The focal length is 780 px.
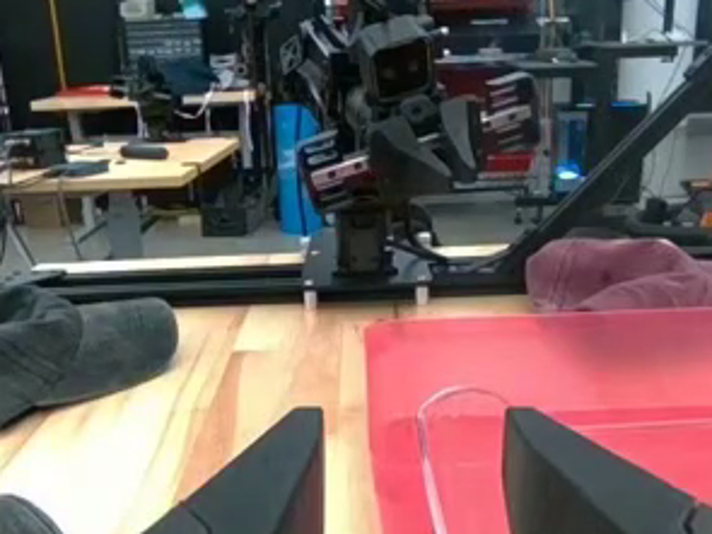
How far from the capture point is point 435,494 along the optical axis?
34.0cm

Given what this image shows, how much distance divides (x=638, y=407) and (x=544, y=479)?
47.9cm

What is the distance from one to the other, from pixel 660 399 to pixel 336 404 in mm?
225

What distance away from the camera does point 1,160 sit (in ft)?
7.415

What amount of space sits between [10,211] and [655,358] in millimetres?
1991

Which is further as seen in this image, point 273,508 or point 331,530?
point 331,530

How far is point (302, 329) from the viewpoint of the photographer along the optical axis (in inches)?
28.28

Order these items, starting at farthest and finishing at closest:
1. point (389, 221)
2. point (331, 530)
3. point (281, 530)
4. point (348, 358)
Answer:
point (389, 221) → point (348, 358) → point (331, 530) → point (281, 530)

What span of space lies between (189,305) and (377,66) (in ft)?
1.132

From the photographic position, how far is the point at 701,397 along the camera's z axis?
528 millimetres

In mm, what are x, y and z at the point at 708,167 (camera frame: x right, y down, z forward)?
(369, -103, 828)

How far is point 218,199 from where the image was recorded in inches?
120.00

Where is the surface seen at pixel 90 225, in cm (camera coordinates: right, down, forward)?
(-90.1, -13.6, 264.6)

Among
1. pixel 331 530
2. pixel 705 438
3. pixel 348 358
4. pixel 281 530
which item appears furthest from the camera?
pixel 348 358

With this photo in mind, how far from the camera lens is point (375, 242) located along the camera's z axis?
758mm

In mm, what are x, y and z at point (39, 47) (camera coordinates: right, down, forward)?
(-1747, -1207, 4345)

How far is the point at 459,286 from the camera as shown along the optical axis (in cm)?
79.8

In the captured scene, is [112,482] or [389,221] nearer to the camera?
[112,482]

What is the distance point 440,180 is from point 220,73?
3.839 metres

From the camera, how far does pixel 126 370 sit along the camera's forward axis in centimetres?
62.3

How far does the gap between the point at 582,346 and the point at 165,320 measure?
34.8cm

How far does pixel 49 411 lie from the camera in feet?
1.894

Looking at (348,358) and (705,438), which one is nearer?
(705,438)
